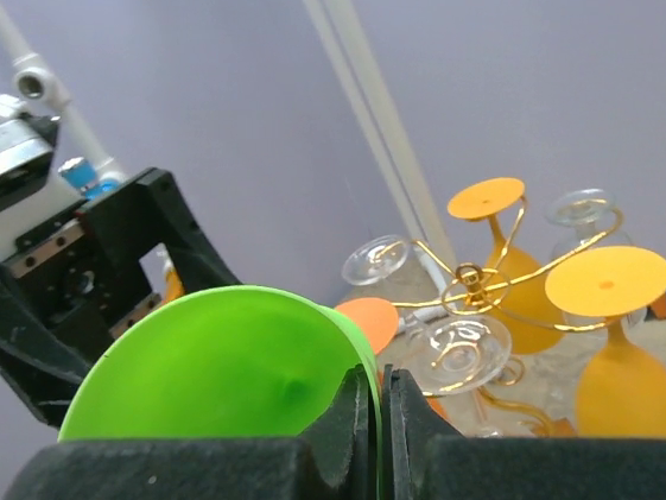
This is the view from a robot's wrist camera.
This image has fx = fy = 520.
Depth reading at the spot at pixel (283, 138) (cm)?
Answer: 101.4 cm.
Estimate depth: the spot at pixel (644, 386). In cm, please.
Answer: 31.4 cm.
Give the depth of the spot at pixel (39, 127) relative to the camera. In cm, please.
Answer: 29.1 cm.
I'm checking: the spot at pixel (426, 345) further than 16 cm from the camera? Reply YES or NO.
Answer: YES.
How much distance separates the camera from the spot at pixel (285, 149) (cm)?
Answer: 101.8 cm.
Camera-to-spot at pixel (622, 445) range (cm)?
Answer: 3.1 cm.
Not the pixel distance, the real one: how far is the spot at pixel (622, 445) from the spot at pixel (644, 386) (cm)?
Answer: 34.6 cm.
